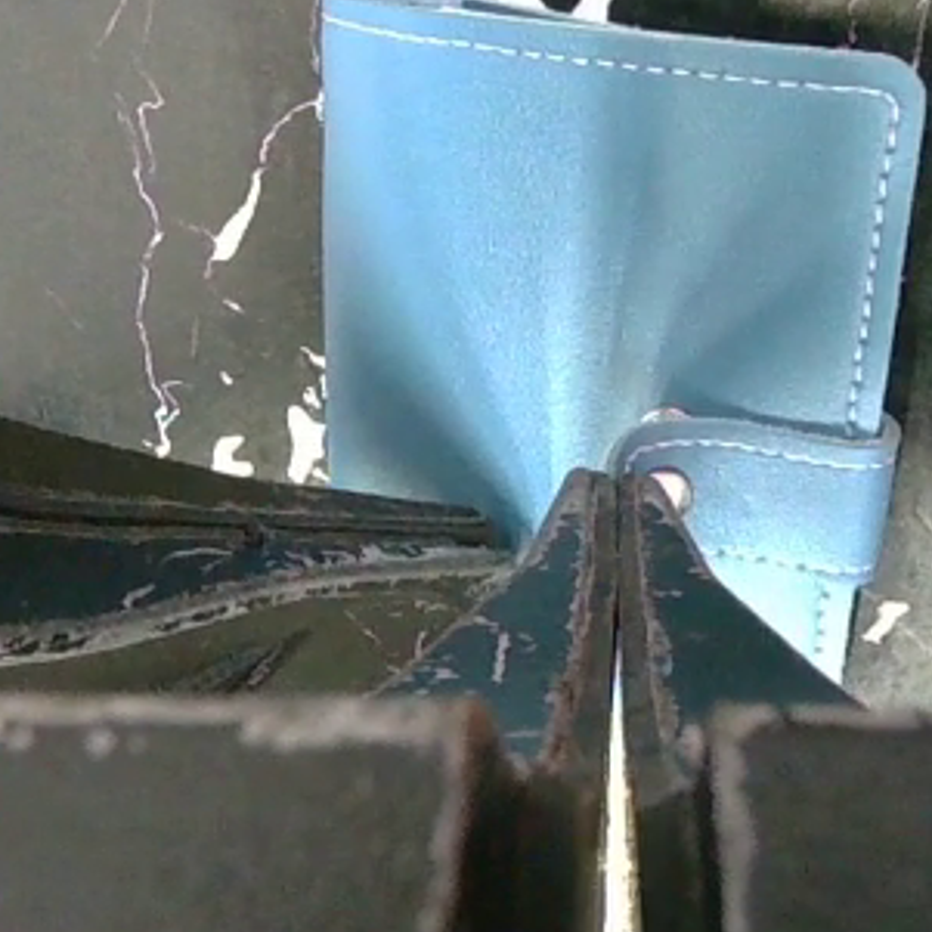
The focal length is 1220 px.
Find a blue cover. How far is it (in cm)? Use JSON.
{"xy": [617, 246], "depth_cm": 14.9}
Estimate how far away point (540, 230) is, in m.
0.15
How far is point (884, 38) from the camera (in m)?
0.15
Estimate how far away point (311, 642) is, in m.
0.15
